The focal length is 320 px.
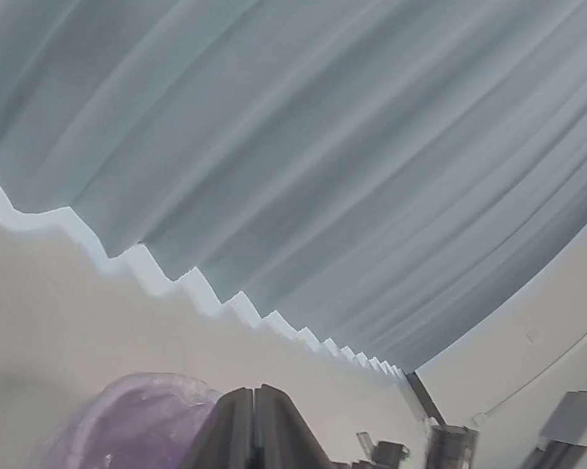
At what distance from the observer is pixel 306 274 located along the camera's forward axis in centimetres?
99.8

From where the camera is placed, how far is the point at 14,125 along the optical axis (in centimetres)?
41.7

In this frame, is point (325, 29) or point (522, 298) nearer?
point (325, 29)

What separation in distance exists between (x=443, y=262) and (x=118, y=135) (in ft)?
4.134

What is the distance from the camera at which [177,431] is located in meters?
0.300

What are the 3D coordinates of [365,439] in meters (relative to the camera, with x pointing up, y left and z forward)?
(-0.766, -0.286, 1.101)

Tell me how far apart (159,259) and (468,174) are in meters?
0.942

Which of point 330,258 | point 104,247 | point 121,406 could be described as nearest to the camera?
point 121,406

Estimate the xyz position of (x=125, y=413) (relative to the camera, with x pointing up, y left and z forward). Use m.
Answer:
(-0.163, 0.146, 0.244)

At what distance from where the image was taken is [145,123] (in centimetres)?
54.1

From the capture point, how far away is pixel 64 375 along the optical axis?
0.394 metres

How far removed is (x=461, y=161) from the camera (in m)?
0.902

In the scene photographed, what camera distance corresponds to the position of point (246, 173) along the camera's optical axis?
678 mm

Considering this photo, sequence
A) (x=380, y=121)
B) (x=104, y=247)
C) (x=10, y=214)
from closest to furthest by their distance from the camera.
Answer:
(x=10, y=214) → (x=104, y=247) → (x=380, y=121)

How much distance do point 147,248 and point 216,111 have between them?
38.8 cm

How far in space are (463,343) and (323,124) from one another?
7.447ft

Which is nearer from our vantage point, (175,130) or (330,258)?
(175,130)

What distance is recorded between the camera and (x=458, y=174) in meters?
0.943

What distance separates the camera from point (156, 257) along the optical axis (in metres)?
0.734

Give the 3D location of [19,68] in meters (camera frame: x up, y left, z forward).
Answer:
(0.260, 0.415, 0.353)

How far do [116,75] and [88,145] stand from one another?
149mm

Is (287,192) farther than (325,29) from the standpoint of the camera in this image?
Yes

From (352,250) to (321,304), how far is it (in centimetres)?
30.9
